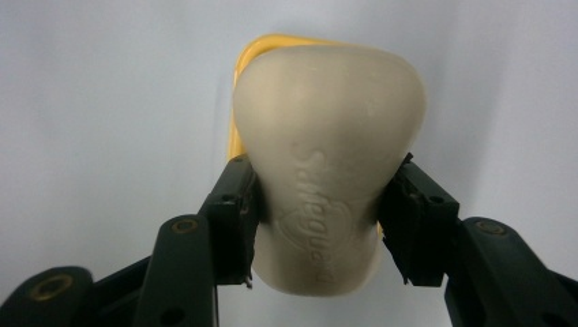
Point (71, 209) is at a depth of nineteen centimetres.
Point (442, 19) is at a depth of nineteen centimetres.
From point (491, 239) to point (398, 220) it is two centimetres.
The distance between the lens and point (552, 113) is twenty-one centimetres.
